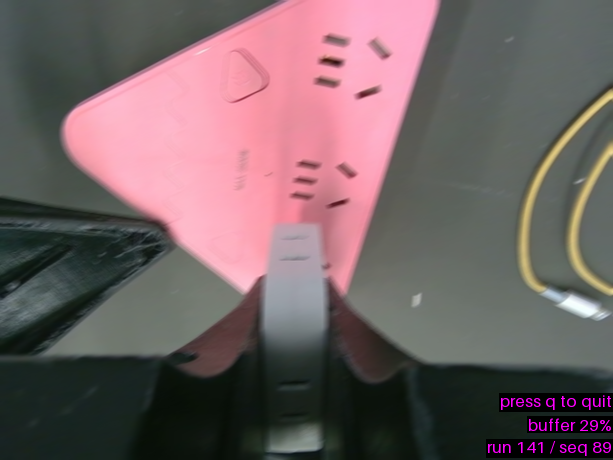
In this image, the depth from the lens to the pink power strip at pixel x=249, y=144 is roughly 13 cm.
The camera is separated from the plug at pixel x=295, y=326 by 9 cm.
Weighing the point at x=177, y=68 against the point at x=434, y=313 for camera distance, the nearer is the point at x=177, y=68.
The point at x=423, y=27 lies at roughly 12 cm from the camera.
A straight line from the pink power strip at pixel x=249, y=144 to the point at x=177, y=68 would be 3 cm long.
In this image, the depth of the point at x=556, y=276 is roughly 18 cm.
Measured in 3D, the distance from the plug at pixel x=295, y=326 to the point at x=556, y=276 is 15 cm.
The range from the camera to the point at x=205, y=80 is 12 cm.
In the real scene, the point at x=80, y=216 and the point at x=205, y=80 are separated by 7 cm, point to point.
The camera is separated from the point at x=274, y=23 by 11 cm.
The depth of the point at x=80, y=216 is 13 cm.
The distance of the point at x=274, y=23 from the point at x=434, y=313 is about 16 cm.
